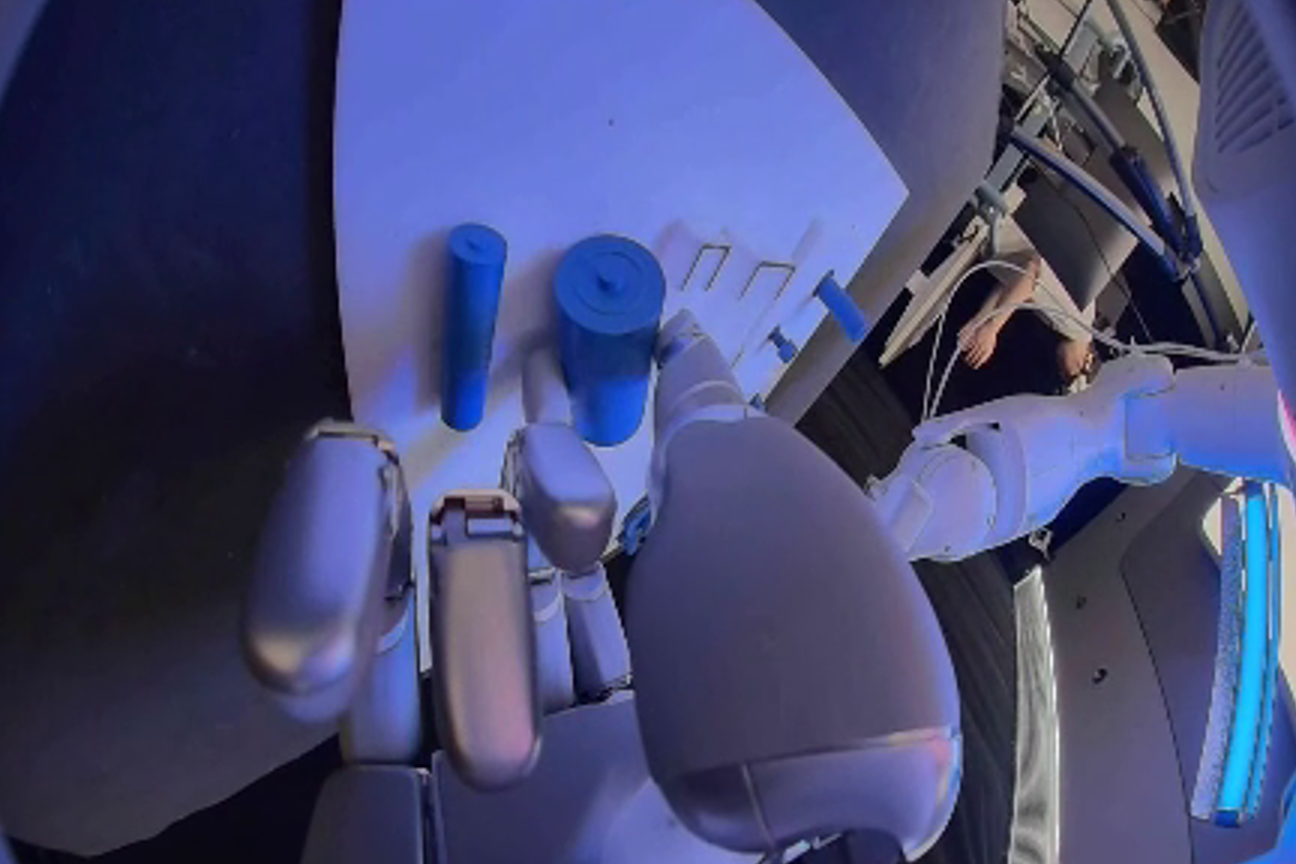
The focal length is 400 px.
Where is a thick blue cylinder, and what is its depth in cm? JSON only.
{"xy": [475, 253], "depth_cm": 8.0}
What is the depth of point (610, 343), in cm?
11.0
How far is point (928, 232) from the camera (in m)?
0.431
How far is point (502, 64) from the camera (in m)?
0.063
